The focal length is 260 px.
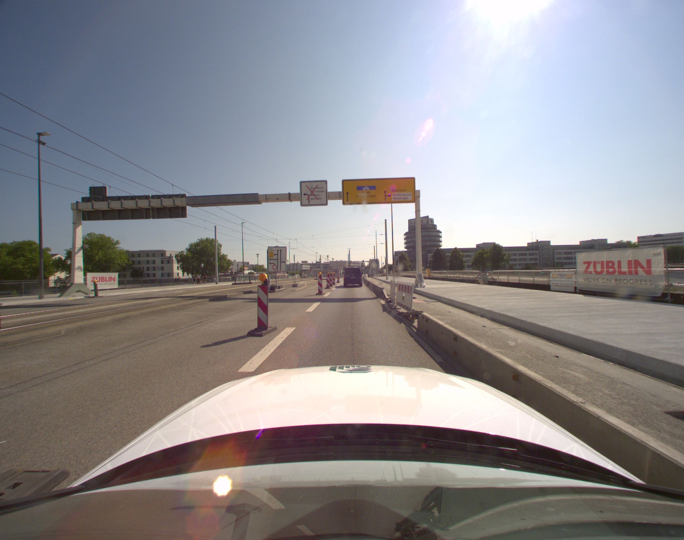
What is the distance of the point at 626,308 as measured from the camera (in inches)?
293

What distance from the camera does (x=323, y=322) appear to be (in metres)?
7.51

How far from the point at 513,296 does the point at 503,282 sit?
7.81m

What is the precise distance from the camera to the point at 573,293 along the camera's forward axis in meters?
11.4

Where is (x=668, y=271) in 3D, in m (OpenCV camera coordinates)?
(44.25, 0.47, 35.20)

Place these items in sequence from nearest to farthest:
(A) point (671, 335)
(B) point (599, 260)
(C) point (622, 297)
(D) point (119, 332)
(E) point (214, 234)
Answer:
(A) point (671, 335) → (D) point (119, 332) → (C) point (622, 297) → (B) point (599, 260) → (E) point (214, 234)

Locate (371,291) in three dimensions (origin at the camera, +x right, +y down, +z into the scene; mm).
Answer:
(1827, 1658, 18574)

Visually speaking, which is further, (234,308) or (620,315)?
(234,308)

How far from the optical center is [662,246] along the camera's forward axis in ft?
28.8

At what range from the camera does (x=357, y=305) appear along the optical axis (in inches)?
444

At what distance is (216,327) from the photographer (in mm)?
6920

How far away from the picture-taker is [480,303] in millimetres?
9782

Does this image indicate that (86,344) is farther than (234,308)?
No

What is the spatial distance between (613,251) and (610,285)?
1.36m

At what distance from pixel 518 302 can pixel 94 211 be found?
31469mm

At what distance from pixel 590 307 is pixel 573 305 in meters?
0.51

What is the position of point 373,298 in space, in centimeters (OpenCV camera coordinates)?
(144, 161, 1398)

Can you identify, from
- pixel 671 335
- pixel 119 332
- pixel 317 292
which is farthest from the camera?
pixel 317 292

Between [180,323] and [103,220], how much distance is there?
73.5 feet

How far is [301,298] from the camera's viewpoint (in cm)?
1449

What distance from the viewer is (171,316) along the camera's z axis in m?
8.58

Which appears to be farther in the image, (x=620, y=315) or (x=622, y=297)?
(x=622, y=297)

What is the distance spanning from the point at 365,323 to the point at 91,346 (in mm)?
6116
